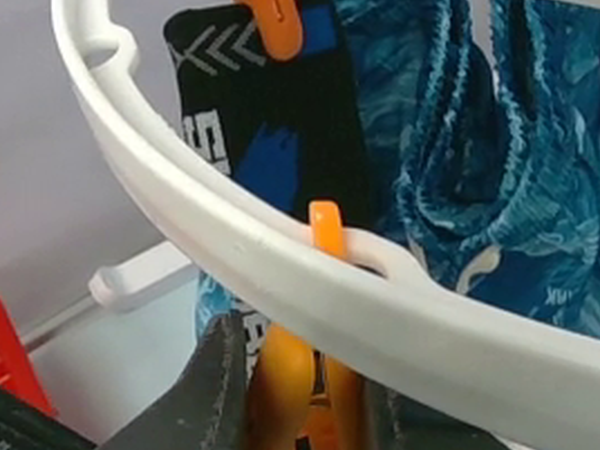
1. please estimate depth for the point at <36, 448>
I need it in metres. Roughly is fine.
Maybe 0.16m.
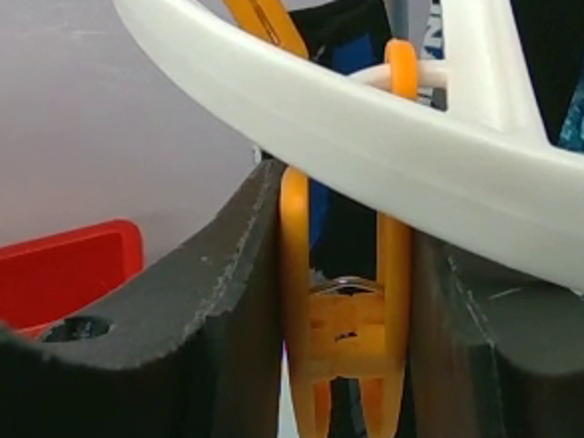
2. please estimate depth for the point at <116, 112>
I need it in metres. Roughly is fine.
Maybe 0.60m.
